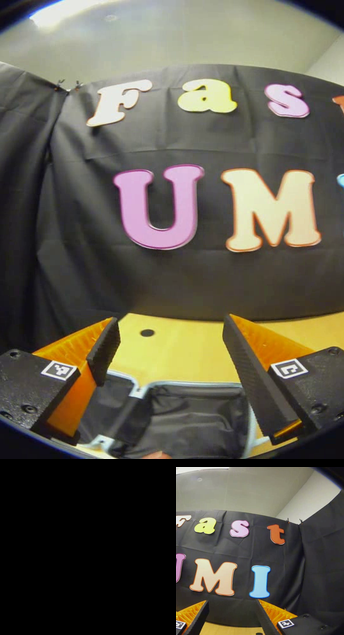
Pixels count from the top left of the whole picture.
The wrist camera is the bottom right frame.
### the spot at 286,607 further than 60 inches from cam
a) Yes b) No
b

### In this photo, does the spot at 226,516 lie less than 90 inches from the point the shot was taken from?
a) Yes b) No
a

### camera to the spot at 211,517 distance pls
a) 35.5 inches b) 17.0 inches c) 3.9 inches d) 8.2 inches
a

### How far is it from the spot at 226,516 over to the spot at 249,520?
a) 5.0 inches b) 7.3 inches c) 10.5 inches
c

